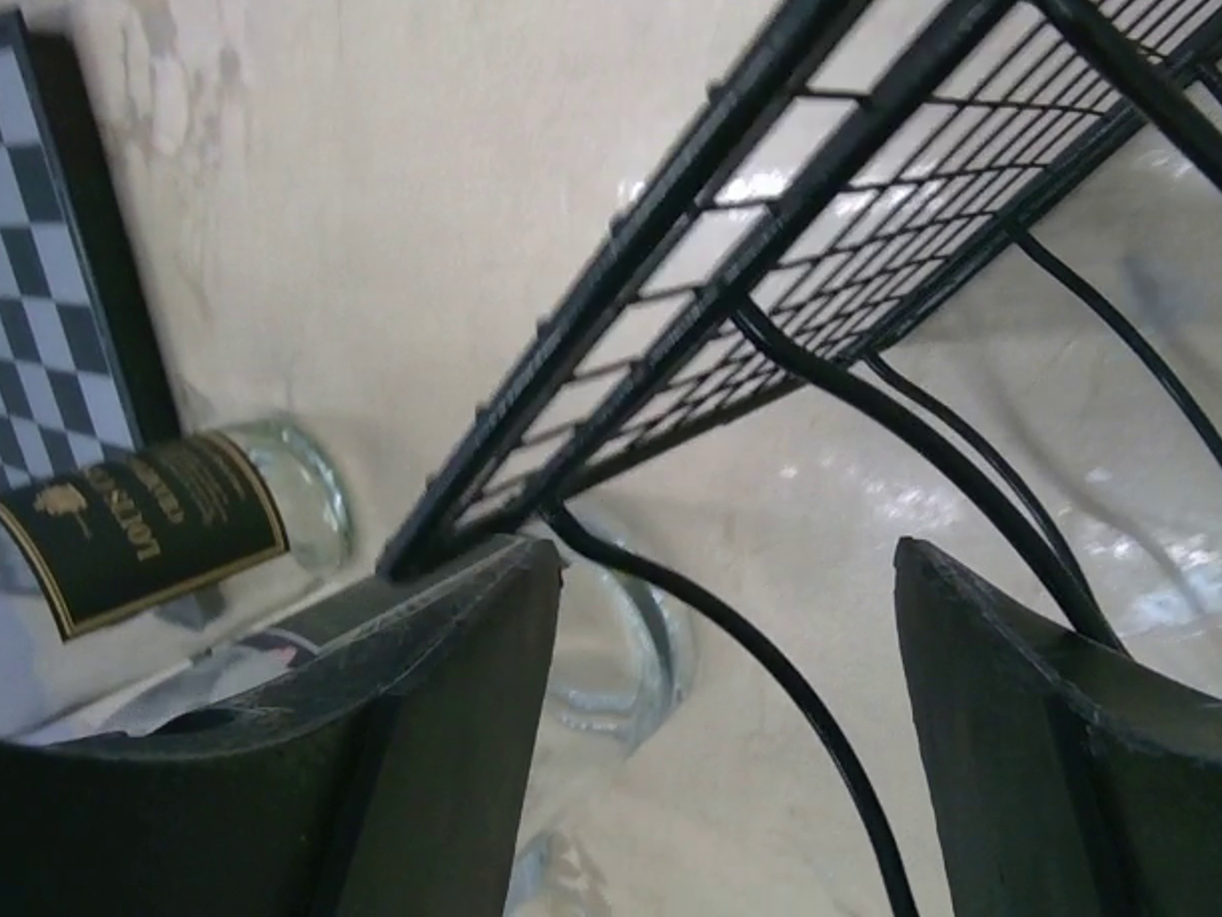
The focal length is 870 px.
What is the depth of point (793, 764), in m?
0.282
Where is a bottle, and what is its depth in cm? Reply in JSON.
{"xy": [22, 578], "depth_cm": 27.6}
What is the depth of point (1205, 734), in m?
0.067
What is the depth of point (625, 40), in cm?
23.0
